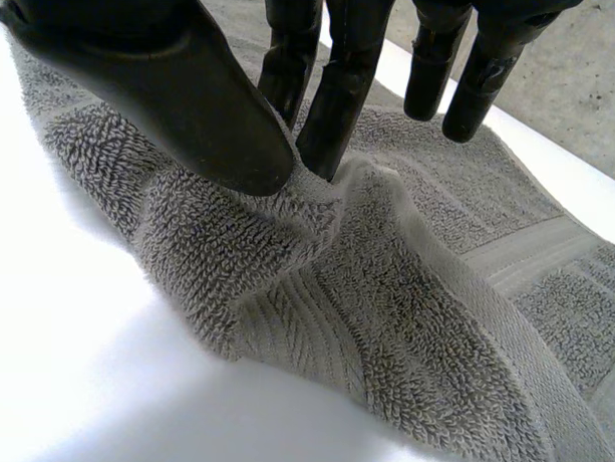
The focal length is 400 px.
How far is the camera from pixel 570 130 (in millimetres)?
575

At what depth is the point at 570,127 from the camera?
1.882 feet

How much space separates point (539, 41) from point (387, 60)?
0.729 ft

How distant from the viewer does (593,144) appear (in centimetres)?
56.0

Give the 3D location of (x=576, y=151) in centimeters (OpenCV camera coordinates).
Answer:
(39.3, -11.7, 57.4)

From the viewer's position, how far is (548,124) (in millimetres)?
592

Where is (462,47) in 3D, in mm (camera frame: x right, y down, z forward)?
(259, -307, 655)

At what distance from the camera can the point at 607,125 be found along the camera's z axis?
0.544 m

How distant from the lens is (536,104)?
0.598 meters

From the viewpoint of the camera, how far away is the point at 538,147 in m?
0.534

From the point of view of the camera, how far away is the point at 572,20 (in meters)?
0.544

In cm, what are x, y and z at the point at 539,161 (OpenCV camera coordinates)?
(28.4, -8.6, 48.2)

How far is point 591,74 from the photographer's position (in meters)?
0.544
